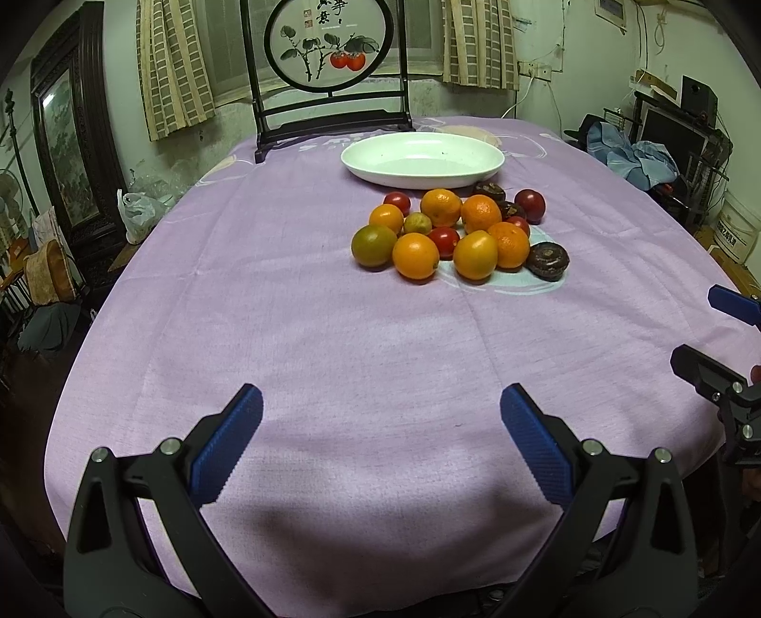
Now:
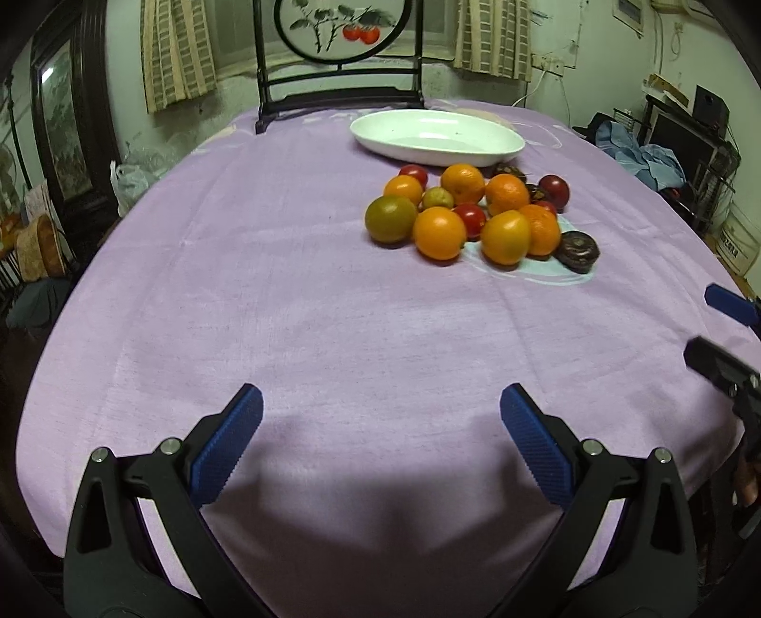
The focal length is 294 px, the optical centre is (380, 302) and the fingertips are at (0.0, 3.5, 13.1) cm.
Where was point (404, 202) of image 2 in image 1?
[384, 230]
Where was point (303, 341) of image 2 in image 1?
[300, 354]
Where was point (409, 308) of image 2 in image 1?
[387, 323]
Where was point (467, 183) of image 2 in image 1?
[443, 206]
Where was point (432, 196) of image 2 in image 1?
[411, 221]
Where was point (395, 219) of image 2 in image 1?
[376, 247]
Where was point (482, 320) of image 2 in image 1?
[451, 330]
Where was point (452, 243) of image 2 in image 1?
[426, 265]
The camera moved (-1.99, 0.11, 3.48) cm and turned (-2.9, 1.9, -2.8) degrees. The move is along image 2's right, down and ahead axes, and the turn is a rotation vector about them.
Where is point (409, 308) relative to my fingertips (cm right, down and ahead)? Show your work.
Same point in image 1: (387, 323)
Lens distortion: small
Without the rotation = (387, 323) rotated by (2.9, -1.9, 2.8) degrees = (377, 308)
Disparity in x = 377 - 409 = -32 px
Pixels from centre = 377 - 380 = -3 px
Depth = (focal length * move right - pixels from centre * move ahead) / disparity = (294 * (-1.99) - (-3) * 3.48) / (-32) = (-585.06 - (-10.44)) / (-32) = -574.62 / (-32) = 18.0 cm
Right of the camera = (x - centre x) * depth / focal length = (409 - 380) * 18.0 / 294 = 1.8 cm
Down from the camera = (y - centre y) * depth / focal length = (308 - 302) * 18.0 / 294 = 0.4 cm
Offset = (right, down, depth) - fingertips = (1.8, 0.4, 18.0) - (0.0, 3.5, 13.1) = (1.8, -3.1, 4.9) cm
Between the fingers? no
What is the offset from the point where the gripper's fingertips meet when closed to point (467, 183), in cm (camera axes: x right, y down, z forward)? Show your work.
Same point in image 1: (443, 206)
Lens distortion: too large to triangulate
Depth by eye: about 24.5 cm
Right of the camera: about 8.0 cm
Down from the camera: about -10.9 cm
Offset = (right, down, depth) - fingertips = (8.0, -10.9, 24.5) - (0.0, 3.5, 13.1) = (8.0, -14.4, 11.4) cm
Between the fingers? no
